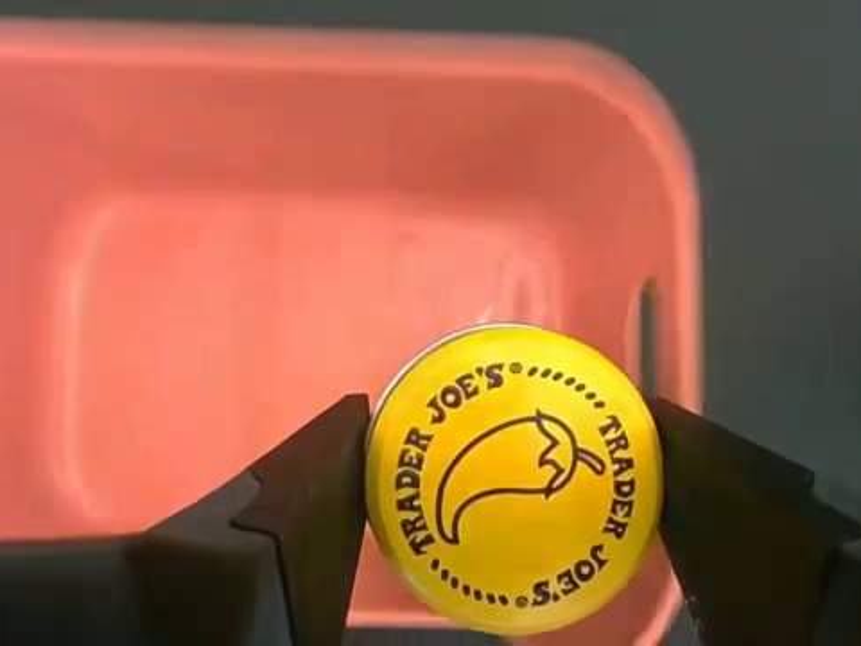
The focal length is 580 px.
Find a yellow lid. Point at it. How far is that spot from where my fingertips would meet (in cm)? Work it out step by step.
Where the fingertips would meet: pixel (514, 424), depth ≈ 10.9 cm
Yellow lid: pixel (513, 476), depth ≈ 8.9 cm
Forward = object depth - fingertip depth = 8.9 - 10.9 = -2.0 cm
Right of the fingertips ≈ -0.2 cm
Down from the fingertips ≈ 0.5 cm
Distance = √(forward² + right² + down²) = √((-2.0)² + (-0.2)² + 0.5²) = 2.1 cm
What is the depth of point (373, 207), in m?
0.205
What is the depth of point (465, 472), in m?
0.089
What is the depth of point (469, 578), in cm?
8.9
